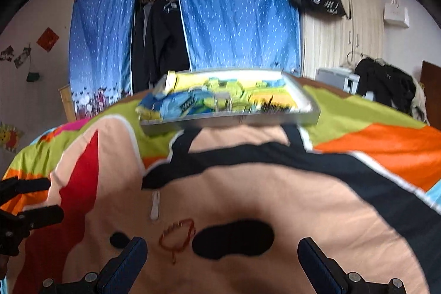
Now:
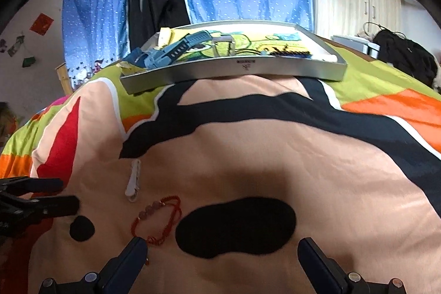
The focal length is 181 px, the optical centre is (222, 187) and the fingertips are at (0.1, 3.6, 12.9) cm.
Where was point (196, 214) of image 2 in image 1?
[205, 231]
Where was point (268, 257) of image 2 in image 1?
[256, 257]
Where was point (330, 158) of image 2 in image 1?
[299, 190]
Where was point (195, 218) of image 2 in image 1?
[204, 234]
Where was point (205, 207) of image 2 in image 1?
[211, 227]
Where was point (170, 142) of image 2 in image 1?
[183, 179]
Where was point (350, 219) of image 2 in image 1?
[312, 230]
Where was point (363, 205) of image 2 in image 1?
[321, 220]
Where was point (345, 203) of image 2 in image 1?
[308, 220]
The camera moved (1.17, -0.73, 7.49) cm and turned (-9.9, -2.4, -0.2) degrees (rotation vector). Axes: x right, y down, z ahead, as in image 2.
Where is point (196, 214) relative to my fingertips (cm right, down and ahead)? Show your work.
Match in image 1: (205, 231)
Lens distortion: small
Without the rotation = (205, 231) rotated by (9.9, 2.4, 0.2) degrees = (213, 199)
Disparity in x = 213 − 196 = 17 px
Pixels from centre = 213 − 222 = -9 px
Depth = (focal length × move right − pixels from centre × move ahead) / disparity = (181 × 1.17 − (-9) × 7.49) / 17 = (211.77 − (-67.41)) / 17 = 279.18 / 17 = 16.4 cm
Right of the camera = (x − centre x) × depth / focal length = (196 − 222) × 16.4 / 181 = -2.4 cm
Down from the camera = (y − centre y) × depth / focal length = (214 − 187) × 16.4 / 181 = 2.4 cm
Offset = (right, down, depth) − fingertips = (-2.4, 2.4, 16.4) − (0.1, 3.6, 12.9) = (-2.5, -1.2, 3.5) cm
Between the fingers? no
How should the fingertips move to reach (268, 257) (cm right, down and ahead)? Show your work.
Match in image 1: (256, 257)
Lens distortion: small
Without the rotation = (256, 257) rotated by (9.9, 2.4, 0.2) degrees = (262, 224)
Disparity in y = 224 − 257 = -33 px
Pixels from centre = 224 − 187 = 37 px
Depth = (focal length × move down − pixels from centre × move ahead) / disparity = (181 × (-0.73) − 37 × 7.49) / (-33) = (-132.13 − 277.13) / (-33) = -409.26 / (-33) = 12.4 cm
Right of the camera ≈ 3.4 cm
Down from the camera ≈ 5.2 cm
Offset = (right, down, depth) − fingertips = (3.4, 5.2, 12.4) − (0.1, 3.6, 12.9) = (3.3, 1.6, -0.5) cm
Between the fingers? maybe
